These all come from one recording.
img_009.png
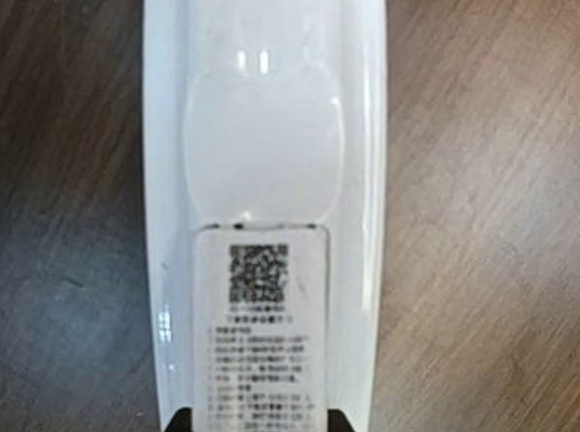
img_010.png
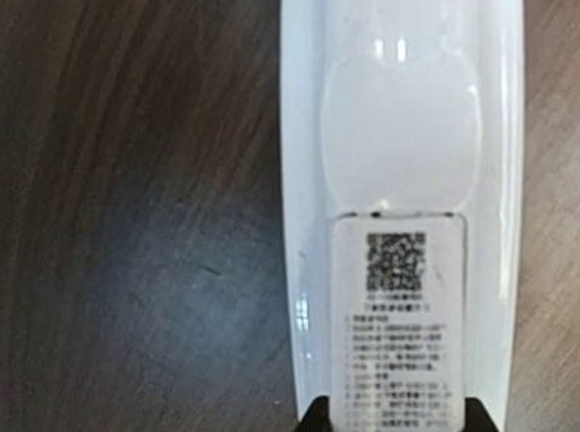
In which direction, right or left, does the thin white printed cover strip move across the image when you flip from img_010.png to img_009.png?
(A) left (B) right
A

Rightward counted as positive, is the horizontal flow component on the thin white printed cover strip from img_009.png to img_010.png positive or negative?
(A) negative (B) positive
B

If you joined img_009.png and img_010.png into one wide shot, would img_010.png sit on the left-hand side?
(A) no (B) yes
B

